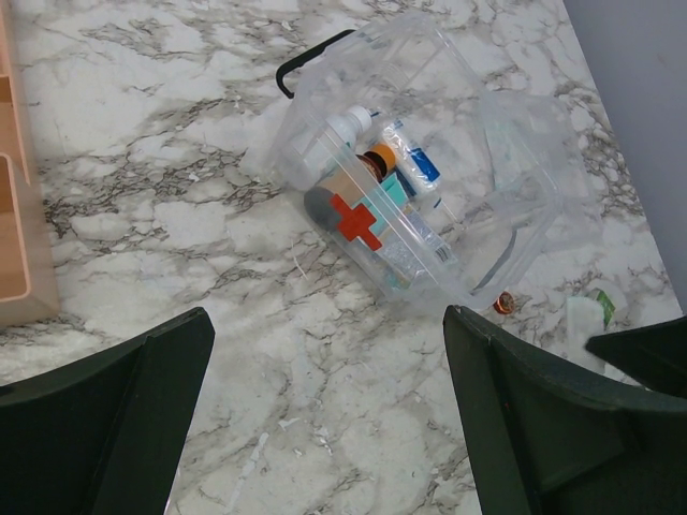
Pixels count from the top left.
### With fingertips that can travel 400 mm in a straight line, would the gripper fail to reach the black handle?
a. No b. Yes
a

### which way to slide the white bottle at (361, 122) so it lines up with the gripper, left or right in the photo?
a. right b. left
b

